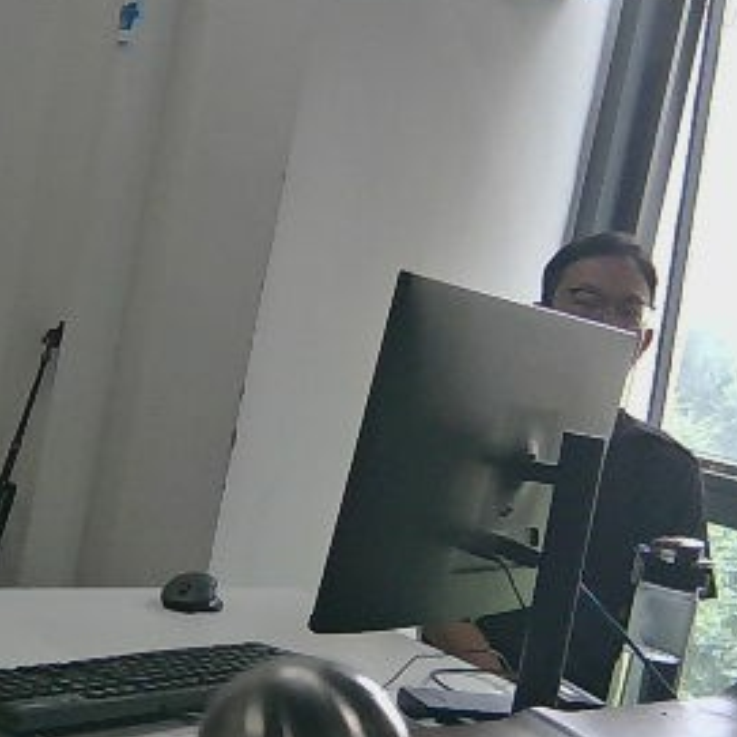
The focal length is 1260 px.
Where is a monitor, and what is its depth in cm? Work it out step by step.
Location: (471, 490)
Opposite edges: (441, 620), (522, 307)
Size in pixels = sqrt((522 - 441)^2 + (620 - 307)^2) = 323 px
Actual size ≈ 31.1 cm
Distance from the camera = focal length * actual size / size in pixels = 1260 * 31.1 / 323 = 121.3 cm
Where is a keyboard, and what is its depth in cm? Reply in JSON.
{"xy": [50, 700], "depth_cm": 110.7}
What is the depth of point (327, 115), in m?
2.46
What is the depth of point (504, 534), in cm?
127.7
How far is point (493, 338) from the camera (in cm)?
117.4
